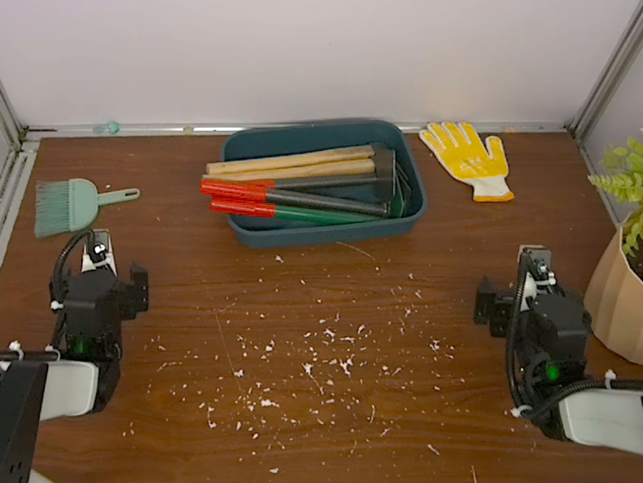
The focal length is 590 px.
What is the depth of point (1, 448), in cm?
45.5
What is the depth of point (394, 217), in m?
1.04
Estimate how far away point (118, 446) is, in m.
0.84
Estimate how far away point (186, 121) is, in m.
1.29
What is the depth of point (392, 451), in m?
0.83
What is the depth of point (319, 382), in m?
0.90
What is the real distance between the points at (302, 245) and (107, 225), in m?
0.37
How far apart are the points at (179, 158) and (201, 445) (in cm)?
55.8
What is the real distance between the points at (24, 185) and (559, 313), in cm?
95.5
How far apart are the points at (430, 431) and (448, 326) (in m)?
0.17
